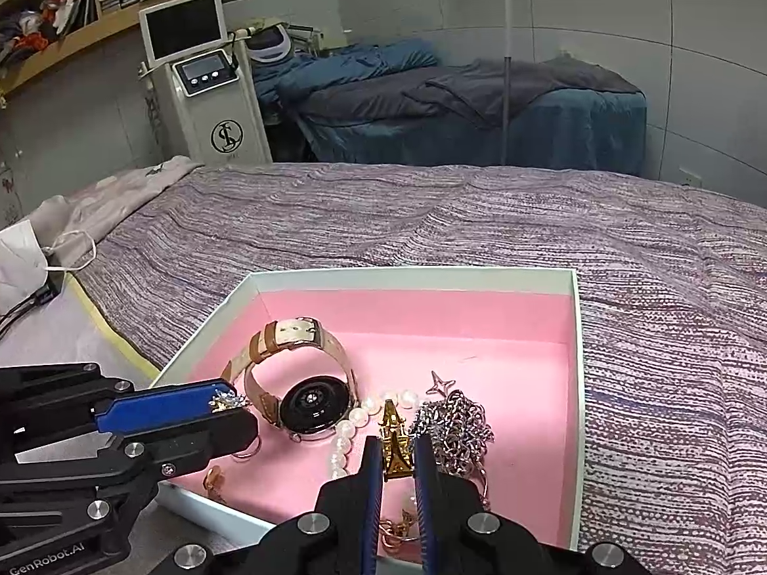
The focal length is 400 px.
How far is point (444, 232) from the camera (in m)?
0.335
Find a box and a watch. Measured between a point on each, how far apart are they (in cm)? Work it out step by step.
Box: pixel (498, 331), depth ~ 21.9 cm
Watch: pixel (319, 402), depth ~ 20.4 cm
Difference in the image plane ~ 10.3 cm
Depth difference = 21.9 - 20.4 = 1.5 cm
Straight-line distance = sqrt(difference in the image plane**2 + depth difference**2) = sqrt(10.3**2 + 1.5**2) = 10.4 cm
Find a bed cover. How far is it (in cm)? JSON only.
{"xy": [720, 328], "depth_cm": 18.3}
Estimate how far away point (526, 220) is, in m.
0.320
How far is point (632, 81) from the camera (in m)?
0.960
